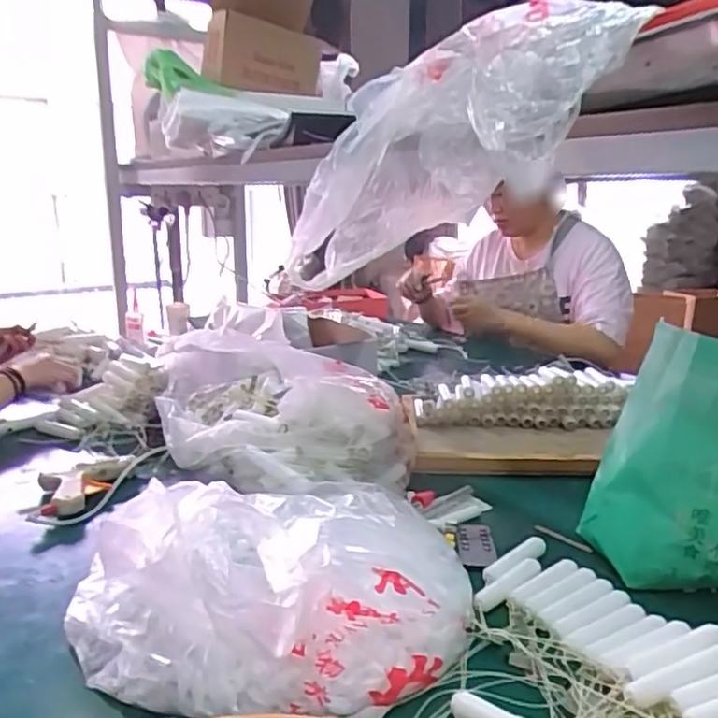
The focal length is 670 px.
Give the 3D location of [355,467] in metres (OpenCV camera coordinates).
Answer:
(-0.004, 0.129, 0.790)

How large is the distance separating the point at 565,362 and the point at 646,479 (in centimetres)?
57.0

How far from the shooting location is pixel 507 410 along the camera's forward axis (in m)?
1.11

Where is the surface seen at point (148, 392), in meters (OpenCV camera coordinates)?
(-0.345, 0.054, 1.088)

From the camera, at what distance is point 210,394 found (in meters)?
0.96

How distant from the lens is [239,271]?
1821mm

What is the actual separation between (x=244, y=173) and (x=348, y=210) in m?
0.41

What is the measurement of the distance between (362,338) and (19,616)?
0.73 m

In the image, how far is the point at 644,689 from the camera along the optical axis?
0.46 m

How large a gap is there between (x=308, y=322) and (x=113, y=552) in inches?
39.90

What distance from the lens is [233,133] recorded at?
3.377 ft

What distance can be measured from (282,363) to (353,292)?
124.5cm

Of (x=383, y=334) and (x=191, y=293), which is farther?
(x=191, y=293)

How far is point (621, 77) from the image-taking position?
513mm

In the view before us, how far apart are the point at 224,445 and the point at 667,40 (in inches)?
23.76

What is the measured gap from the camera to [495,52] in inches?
22.72

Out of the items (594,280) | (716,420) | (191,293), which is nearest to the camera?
(716,420)

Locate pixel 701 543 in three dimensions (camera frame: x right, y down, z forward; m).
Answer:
(0.313, 0.169, 0.608)

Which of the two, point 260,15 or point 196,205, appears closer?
point 260,15

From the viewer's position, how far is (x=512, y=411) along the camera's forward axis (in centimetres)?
111.0

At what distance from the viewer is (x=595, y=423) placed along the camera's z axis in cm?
109.2

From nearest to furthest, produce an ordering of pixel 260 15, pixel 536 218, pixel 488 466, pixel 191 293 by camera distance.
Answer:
pixel 488 466, pixel 260 15, pixel 536 218, pixel 191 293

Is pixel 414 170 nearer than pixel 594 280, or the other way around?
pixel 414 170
